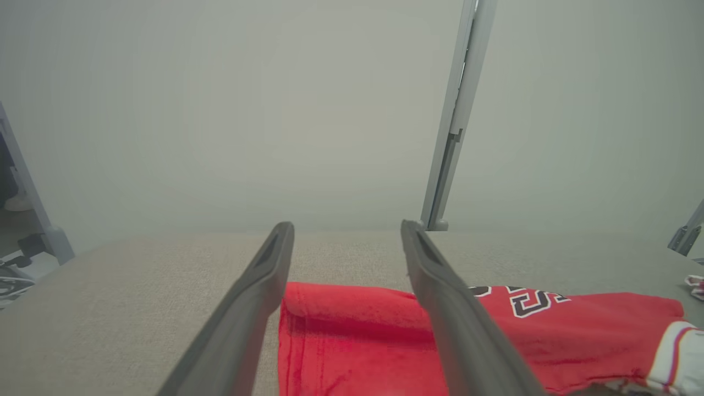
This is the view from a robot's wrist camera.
Q1. does pixel (179, 50) exceed 30 cm in distance from the camera
A1. yes

Q2. Nearer to camera: the garment at pixel (357, 330), or pixel (313, 169)? Use a full sentence.
A2. Between the garment at pixel (357, 330) and pixel (313, 169), the one that comes first in depth is the garment at pixel (357, 330).

Q3. Which one is more distant from the lens: pixel (511, 20) or pixel (241, 287)? Use a full sentence.
A3. Checking pixel (511, 20) against pixel (241, 287), the farther from the camera turns out to be pixel (511, 20).

